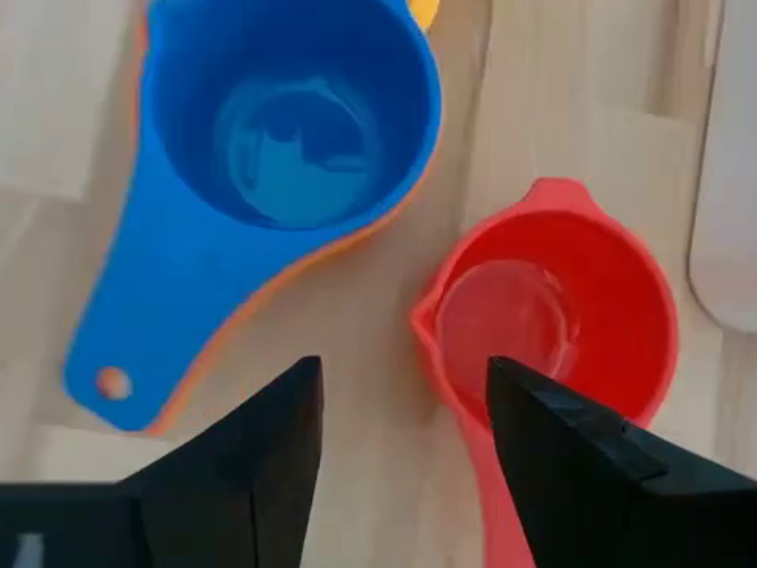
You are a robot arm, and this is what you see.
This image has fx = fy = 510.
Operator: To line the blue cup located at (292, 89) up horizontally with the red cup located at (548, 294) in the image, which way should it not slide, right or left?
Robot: left
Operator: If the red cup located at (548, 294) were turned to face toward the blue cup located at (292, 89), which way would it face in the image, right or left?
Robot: left
